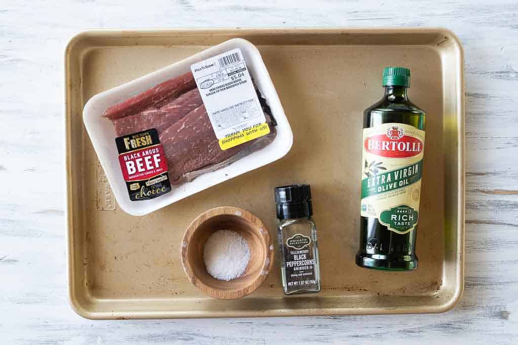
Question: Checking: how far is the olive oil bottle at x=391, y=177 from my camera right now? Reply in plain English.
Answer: Roughly 66.4cm from the viewpoint.

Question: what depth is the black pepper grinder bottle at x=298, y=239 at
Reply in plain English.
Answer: I'd say 67.7cm.

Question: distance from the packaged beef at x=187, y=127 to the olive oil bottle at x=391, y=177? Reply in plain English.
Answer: Close to 23.4cm.

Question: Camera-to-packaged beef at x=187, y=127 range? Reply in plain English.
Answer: I'd say 69.1cm.

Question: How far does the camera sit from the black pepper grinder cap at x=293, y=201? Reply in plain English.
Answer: Somewhere near 66.6cm.

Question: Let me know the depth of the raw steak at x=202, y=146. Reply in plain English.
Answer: That's 69.2cm.

